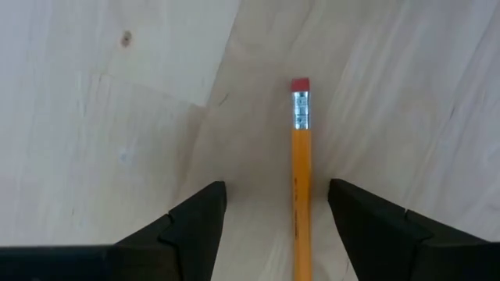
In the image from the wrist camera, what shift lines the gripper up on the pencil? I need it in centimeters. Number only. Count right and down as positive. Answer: +0.8, -2.8
